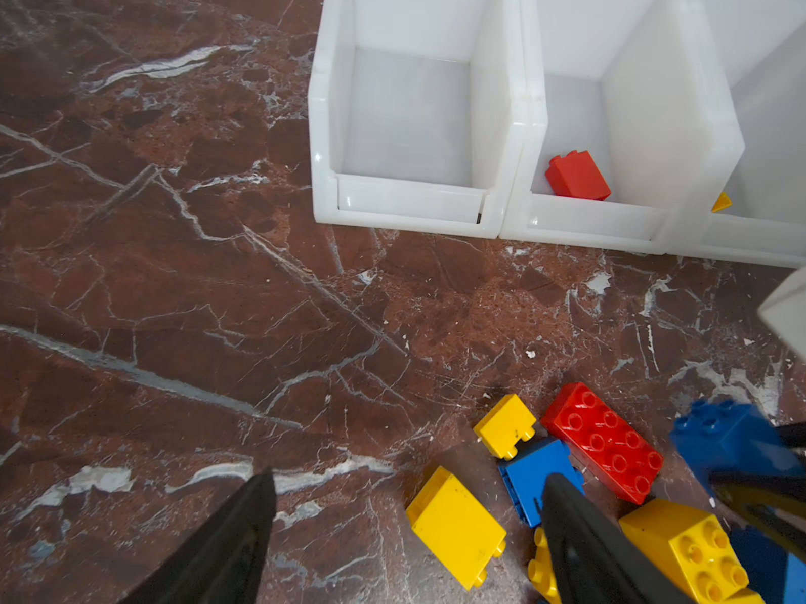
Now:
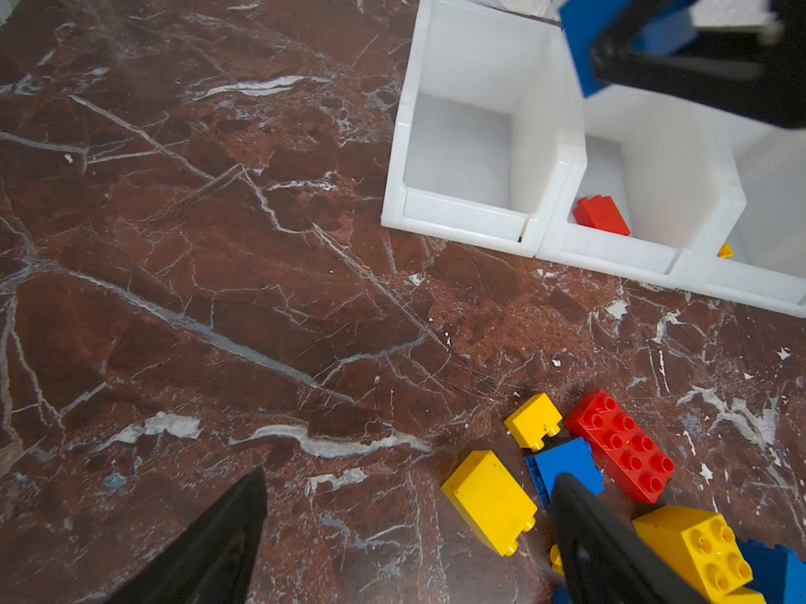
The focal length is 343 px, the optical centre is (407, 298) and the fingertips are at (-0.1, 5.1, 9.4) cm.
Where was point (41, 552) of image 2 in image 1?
out of view
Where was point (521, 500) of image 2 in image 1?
[487, 524]
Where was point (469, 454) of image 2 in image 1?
[435, 471]
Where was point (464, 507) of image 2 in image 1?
[423, 540]
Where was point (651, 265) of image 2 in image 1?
[634, 232]
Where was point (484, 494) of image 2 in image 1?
[444, 525]
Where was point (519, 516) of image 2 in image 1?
[487, 543]
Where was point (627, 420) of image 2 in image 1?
[608, 415]
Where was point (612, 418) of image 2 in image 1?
[592, 415]
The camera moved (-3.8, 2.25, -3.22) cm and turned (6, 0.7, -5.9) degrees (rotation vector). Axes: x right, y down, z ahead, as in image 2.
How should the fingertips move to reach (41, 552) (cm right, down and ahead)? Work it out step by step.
Same point in image 1: out of view, so can't triangulate
Depth ≈ 17.9 cm
Right of the camera ≈ -19.2 cm
Down from the camera ≈ 12.5 cm
From the fingertips = (right, down, depth) − fingertips = (-19.2, 12.5, 17.9) − (-0.1, 5.1, 9.4) = (-19.1, 7.4, 8.5) cm
Between the fingers? no
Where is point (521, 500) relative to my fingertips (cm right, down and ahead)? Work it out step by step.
Same point in image 1: (487, 524)
Lens distortion: small
Corrected for the turn = (487, 524) rotated by (-6, -0.7, 5.9) degrees = (461, 586)
Disparity in y = 586 − 500 = 86 px
Pixels from centre = 586 − 298 = 288 px
Depth = (focal length × move down − pixels from centre × move ahead) / disparity = (343 × 2.25 − 288 × (-3.22)) / 86 = (771.75 − (-927.36)) / 86 = 1699.11 / 86 = 19.8 cm
Right of the camera ≈ 6.6 cm
Down from the camera ≈ 10.9 cm
From the fingertips = (right, down, depth) − fingertips = (6.6, 10.9, 19.8) − (-0.1, 5.1, 9.4) = (6.7, 5.8, 10.4) cm
Between the fingers? no
